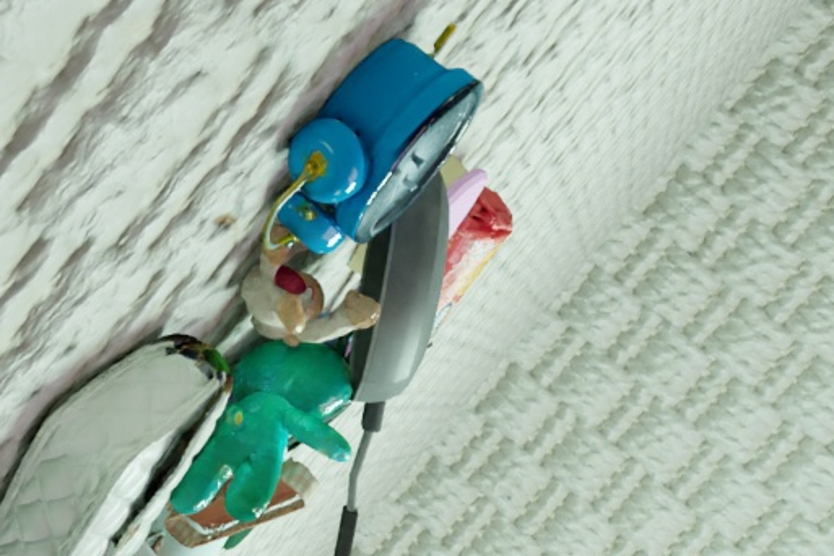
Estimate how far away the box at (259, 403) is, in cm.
110.8
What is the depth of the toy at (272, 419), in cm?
100.3
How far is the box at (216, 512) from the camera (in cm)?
110.9
